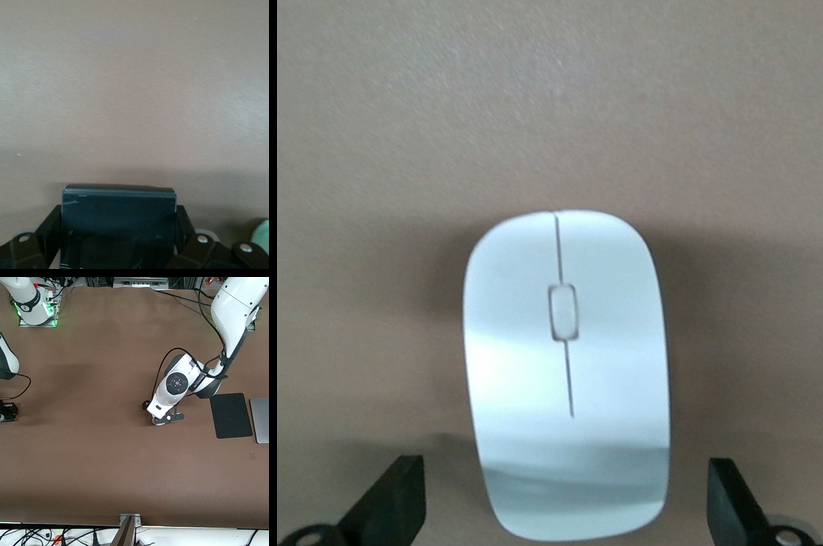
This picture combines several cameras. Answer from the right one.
In the wrist camera frame, the gripper points at the mouse at column 566, row 372 by going up.
In camera coordinates, the mouse at column 566, row 372 has a depth of 139 millimeters.
